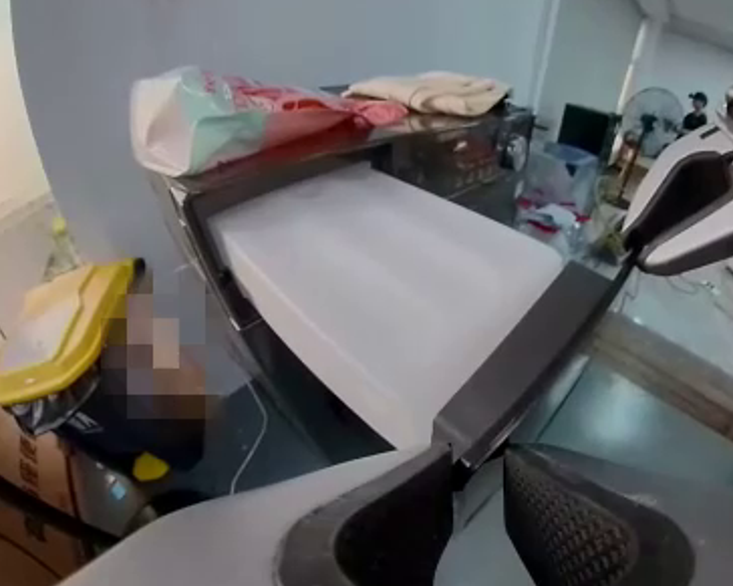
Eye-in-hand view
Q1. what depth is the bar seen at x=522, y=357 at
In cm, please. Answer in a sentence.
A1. The camera is separated from the bar seen at x=522, y=357 by 12.9 centimeters.

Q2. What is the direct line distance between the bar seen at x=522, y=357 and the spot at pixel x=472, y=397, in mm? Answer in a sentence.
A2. The estimated distance from the spot at pixel x=472, y=397 to the bar seen at x=522, y=357 is 32 millimeters.

